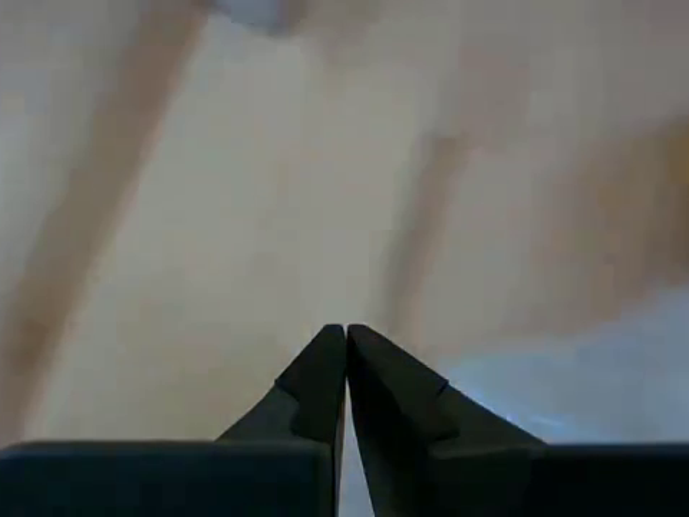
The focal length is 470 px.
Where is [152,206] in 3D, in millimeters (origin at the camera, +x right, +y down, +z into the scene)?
(-72, -20, 169)

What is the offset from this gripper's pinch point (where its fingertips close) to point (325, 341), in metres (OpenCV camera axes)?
(-0.004, -0.003, -0.016)

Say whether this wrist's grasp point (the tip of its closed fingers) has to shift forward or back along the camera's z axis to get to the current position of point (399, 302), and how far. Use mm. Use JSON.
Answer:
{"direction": "forward", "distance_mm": 78}

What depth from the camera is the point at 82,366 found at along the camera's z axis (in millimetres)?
151

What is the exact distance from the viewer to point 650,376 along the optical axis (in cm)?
21.2

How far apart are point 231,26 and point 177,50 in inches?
1.04

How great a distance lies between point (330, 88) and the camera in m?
0.202

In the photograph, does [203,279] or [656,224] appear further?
[656,224]

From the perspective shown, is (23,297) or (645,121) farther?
(645,121)

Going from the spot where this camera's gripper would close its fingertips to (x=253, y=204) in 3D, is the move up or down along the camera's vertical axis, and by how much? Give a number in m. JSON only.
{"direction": "up", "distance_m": 0.041}

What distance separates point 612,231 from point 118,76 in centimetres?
22.6

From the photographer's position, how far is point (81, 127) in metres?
0.168

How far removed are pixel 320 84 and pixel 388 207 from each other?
2.42 inches

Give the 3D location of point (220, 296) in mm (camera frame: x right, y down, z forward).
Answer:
(-46, 14, 169)

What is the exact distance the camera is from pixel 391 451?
0.072m

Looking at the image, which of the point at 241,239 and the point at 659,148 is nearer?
the point at 241,239

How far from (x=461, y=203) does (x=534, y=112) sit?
0.063 metres

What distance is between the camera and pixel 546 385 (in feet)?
0.648

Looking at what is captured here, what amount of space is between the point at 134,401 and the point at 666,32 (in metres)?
0.319

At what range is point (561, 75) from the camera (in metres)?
0.238

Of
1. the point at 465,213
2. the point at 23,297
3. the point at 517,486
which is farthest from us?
the point at 465,213

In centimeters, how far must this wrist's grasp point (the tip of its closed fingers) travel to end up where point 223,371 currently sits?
7.3

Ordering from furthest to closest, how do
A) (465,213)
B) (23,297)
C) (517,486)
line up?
1. (465,213)
2. (23,297)
3. (517,486)

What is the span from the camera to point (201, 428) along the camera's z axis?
157mm

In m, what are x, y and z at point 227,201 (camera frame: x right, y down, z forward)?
(-0.046, -0.022, 0.178)

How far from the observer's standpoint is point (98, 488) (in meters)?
0.033

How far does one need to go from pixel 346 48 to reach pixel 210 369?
0.492 feet
